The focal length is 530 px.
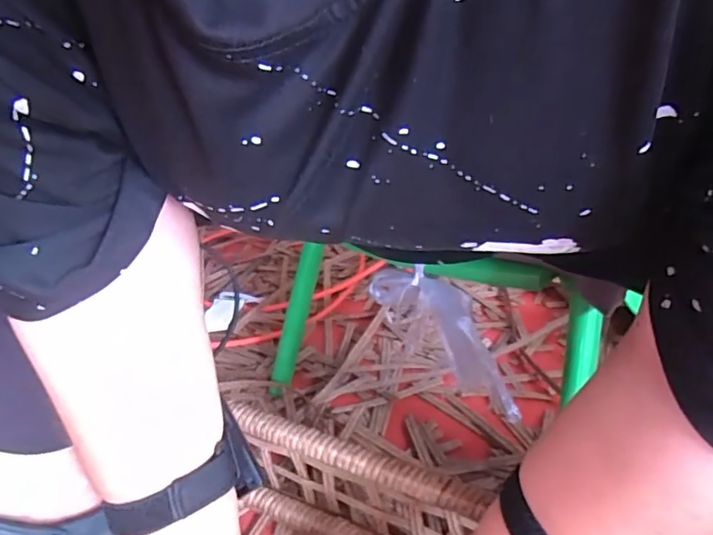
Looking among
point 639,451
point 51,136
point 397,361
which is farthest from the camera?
point 397,361

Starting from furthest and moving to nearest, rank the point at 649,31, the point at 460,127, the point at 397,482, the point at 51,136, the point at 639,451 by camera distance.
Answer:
1. the point at 397,482
2. the point at 639,451
3. the point at 51,136
4. the point at 460,127
5. the point at 649,31

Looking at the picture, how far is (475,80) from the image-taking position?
15.6cm

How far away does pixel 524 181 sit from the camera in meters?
0.177

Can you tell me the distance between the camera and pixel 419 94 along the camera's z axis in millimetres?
165

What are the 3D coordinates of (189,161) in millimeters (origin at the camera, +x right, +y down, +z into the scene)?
(-63, -40, 202)

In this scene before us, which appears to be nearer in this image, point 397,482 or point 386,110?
point 386,110

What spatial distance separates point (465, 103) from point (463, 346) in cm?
31.0

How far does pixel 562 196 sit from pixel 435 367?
577mm

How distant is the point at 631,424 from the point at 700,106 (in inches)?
5.52

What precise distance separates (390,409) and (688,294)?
0.530m

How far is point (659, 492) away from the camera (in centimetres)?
21.3

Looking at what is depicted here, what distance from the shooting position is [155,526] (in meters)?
0.286

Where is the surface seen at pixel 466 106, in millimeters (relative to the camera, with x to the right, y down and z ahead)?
(34, -50, 163)

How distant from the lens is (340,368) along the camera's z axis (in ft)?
2.415

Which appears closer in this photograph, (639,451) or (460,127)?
(460,127)

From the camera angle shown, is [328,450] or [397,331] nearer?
[328,450]

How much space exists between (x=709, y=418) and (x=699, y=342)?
1.21 inches

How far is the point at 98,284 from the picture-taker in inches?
9.35

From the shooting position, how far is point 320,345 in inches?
32.45

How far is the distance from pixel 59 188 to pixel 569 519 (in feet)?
0.882

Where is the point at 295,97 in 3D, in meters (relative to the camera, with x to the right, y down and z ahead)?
(-0.021, -0.058, 0.182)

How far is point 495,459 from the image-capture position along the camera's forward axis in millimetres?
587
